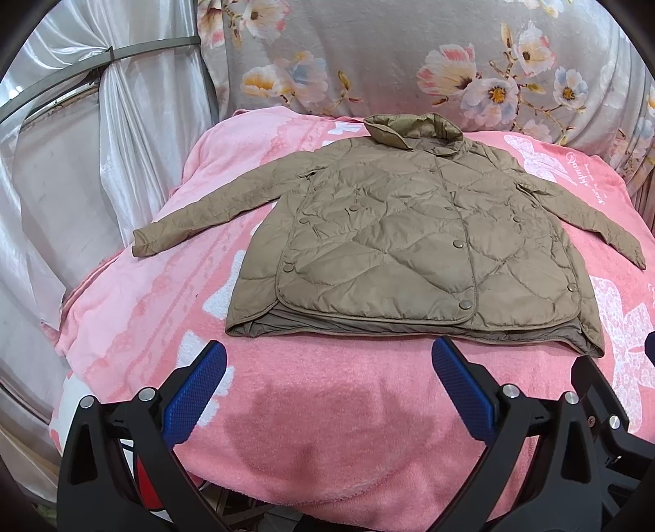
Which sits further from the lens, the spot at pixel column 186, row 153 or the pink blanket @ column 328, row 409? the spot at pixel column 186, row 153
Which is further into the scene, the grey floral cloth @ column 389, row 57 or the spot at pixel column 355, row 306? the grey floral cloth @ column 389, row 57
Can you see a tan quilted jacket? yes
How far is the spot at pixel column 250, row 370 from where the picture was taken? 243 millimeters
Of the spot at pixel column 514, row 197 and the spot at pixel column 513, row 223, which lies nearer to the camera? the spot at pixel column 513, row 223
